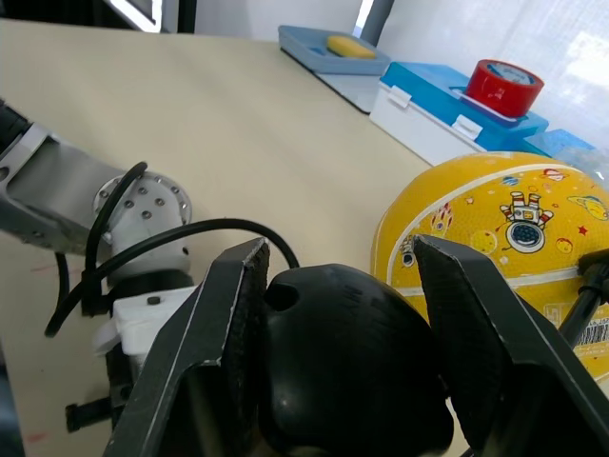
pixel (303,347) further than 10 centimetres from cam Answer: no
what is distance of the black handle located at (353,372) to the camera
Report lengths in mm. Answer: 68 millimetres from the camera.
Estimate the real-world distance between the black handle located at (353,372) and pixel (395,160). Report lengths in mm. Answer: It's about 536 millimetres.
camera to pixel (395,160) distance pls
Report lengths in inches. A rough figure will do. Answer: About 23 inches.
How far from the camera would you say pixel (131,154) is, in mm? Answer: It's about 405 millimetres away.
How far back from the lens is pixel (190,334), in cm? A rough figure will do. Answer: 6 centimetres or so.
